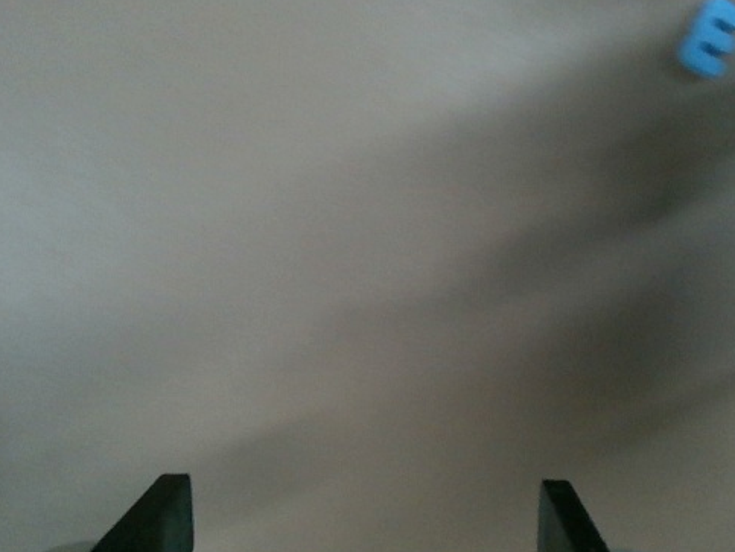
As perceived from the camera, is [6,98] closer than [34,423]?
Yes

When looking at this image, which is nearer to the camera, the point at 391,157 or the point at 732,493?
the point at 391,157

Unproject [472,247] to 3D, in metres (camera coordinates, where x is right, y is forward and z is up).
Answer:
(0.057, 0.315, 0.015)

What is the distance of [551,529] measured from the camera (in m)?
0.133

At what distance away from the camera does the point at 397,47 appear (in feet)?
0.964

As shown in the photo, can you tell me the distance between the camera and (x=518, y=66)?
11.87 inches

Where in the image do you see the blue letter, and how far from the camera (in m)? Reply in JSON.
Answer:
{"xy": [709, 35], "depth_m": 0.304}

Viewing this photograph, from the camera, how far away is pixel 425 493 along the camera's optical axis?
0.335 m

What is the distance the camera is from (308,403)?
12.56 inches

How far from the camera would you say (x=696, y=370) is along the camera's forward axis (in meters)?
0.343

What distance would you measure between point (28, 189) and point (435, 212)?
0.648 feet

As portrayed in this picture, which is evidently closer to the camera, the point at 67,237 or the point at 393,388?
the point at 67,237

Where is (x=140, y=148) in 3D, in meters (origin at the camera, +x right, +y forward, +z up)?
(-0.108, 0.289, 0.061)

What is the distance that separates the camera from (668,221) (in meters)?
0.325

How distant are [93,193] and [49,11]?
8.3 cm

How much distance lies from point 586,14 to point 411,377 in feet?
0.700

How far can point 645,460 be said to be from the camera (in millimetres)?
349
